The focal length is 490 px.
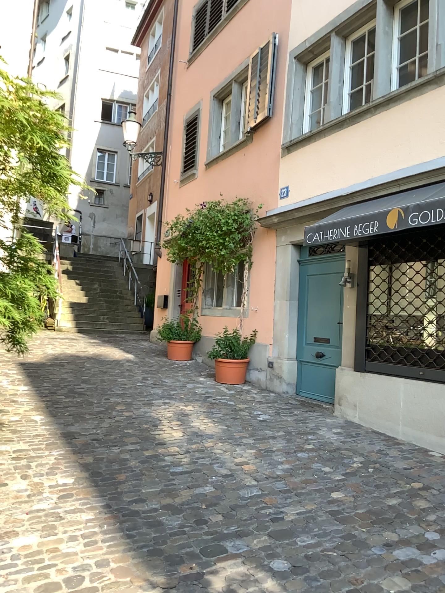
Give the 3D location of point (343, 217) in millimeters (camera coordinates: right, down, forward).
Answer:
(1182, -762, 4867)

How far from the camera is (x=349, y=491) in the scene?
3.41 meters

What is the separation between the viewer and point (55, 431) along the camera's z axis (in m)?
4.35

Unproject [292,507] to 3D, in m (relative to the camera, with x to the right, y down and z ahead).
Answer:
(0.43, 1.35, 3.12)

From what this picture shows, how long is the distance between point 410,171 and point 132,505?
384 cm

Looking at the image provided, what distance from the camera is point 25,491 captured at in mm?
3162

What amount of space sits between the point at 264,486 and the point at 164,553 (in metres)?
1.06

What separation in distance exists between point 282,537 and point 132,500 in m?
0.97

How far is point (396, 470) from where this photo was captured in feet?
12.6

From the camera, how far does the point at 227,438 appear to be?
4.43 metres

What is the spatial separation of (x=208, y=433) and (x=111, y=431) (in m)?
0.88

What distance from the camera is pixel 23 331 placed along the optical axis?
2570 millimetres

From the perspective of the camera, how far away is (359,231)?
14.8 ft

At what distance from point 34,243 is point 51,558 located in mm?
1541

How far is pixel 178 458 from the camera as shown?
3854 mm

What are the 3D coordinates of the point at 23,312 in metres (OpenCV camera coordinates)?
(-1.05, 0.09, 2.57)

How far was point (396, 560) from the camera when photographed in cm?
255
